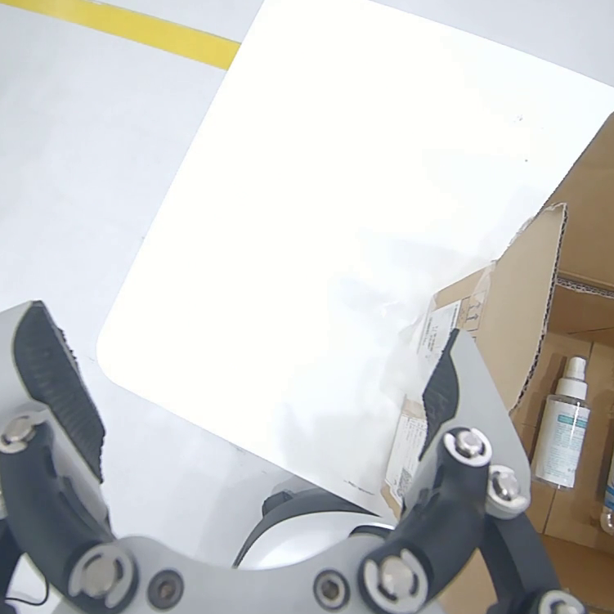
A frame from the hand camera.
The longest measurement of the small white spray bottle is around 5 in.
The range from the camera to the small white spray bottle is 15 in.
